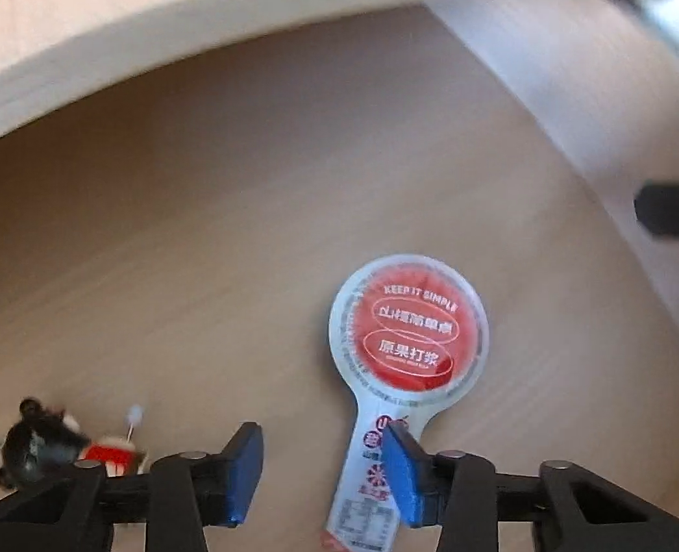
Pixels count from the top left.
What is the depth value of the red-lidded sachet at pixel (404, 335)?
15.3 cm
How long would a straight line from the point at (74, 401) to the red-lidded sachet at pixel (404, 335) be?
11.7 cm
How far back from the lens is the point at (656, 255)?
20.8 cm
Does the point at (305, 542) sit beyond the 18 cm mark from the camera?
nope
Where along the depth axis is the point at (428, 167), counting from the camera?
21.5 cm
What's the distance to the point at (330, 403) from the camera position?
16.6 cm
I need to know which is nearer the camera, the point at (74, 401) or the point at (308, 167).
the point at (74, 401)
